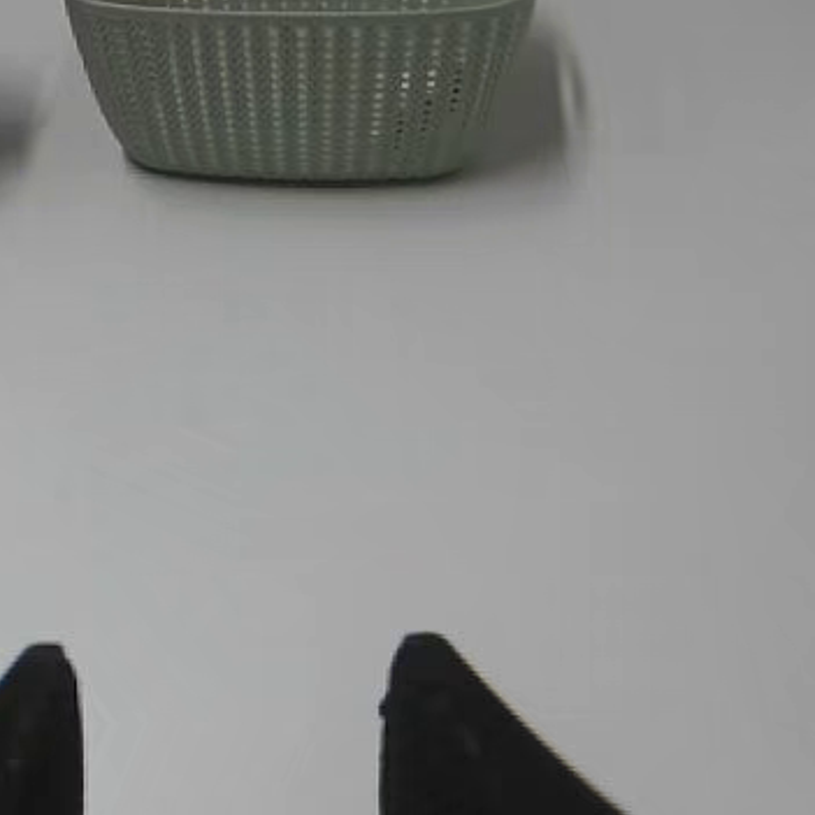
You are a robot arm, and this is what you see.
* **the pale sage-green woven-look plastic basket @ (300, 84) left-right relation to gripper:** right
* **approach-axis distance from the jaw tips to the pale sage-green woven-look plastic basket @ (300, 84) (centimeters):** 37.9
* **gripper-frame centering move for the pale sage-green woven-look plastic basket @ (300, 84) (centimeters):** 3.3 right, 3.3 up
